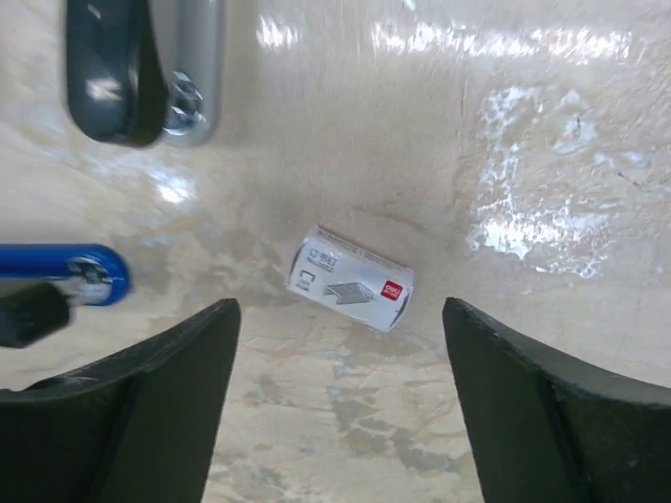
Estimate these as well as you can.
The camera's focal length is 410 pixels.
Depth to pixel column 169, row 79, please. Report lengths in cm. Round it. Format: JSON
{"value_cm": 15}
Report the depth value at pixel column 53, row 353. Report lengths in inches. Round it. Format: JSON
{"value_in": 11}
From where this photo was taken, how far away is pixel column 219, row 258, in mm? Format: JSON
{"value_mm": 221}
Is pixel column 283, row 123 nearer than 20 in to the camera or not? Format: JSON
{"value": true}
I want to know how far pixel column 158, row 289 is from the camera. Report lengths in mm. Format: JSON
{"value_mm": 235}
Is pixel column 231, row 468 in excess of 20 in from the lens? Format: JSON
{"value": false}
